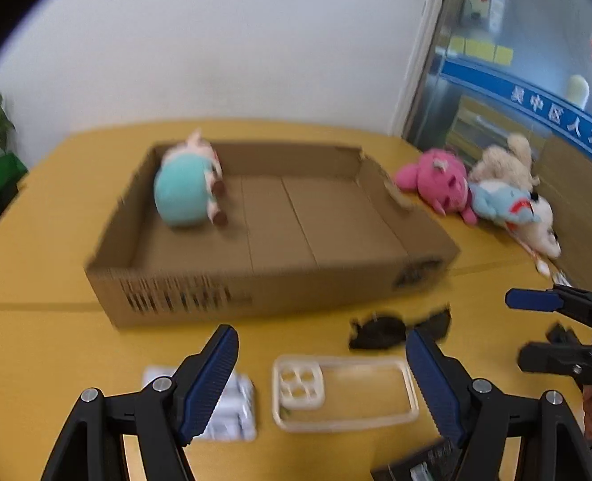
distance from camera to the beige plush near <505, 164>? 0.519 m
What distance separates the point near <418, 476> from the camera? 0.140 m
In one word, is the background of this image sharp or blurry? Blurry
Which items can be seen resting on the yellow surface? Cardboard box, plush toys, white items, black items
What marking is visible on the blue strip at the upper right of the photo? The blue strip bears white writing that includes Chinese characters.
